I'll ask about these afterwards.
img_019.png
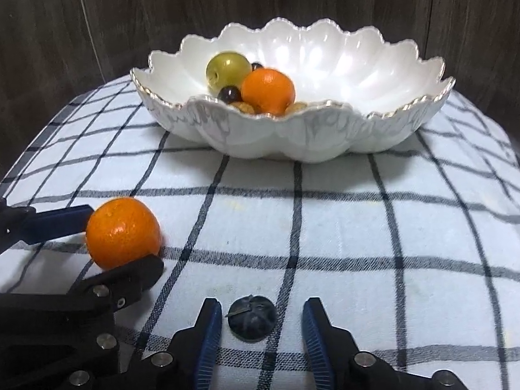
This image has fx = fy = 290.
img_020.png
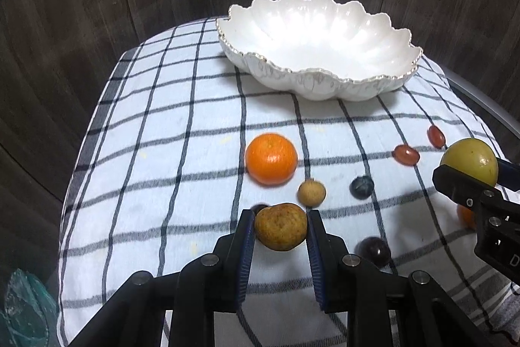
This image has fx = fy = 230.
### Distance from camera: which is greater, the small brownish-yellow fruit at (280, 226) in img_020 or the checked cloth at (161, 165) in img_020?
checked cloth

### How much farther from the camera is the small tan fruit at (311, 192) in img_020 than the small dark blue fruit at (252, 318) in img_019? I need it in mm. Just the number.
65

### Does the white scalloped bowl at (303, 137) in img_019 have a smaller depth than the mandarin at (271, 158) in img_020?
Yes

